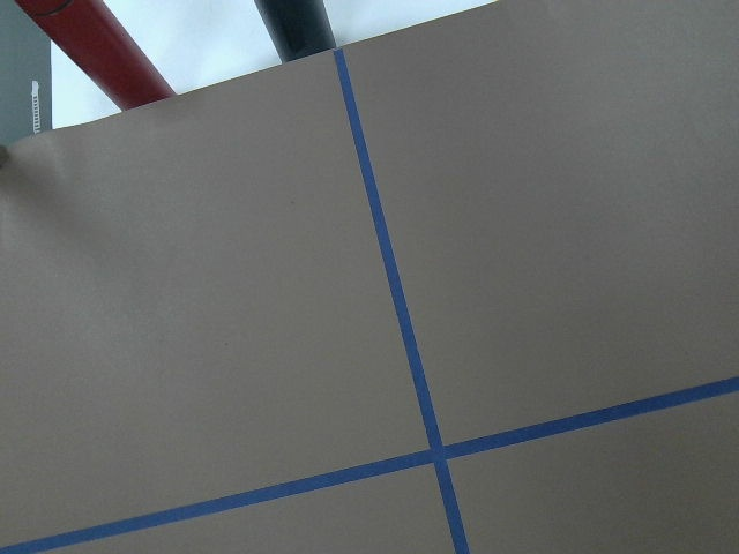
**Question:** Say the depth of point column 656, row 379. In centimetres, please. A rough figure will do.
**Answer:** The camera is 41 centimetres from point column 656, row 379.

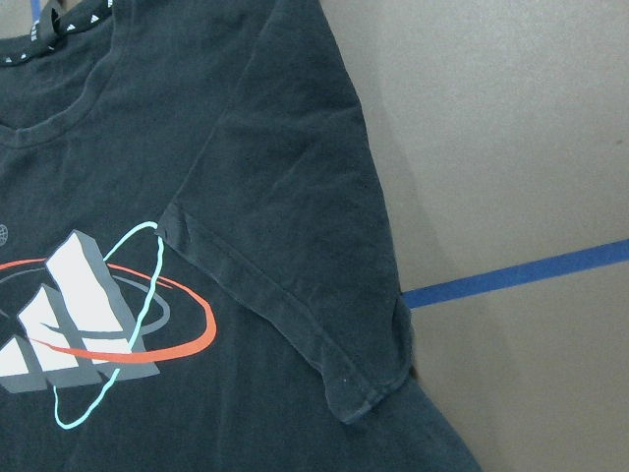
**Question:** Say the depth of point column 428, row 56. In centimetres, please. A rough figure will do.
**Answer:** The camera is 26 centimetres from point column 428, row 56.

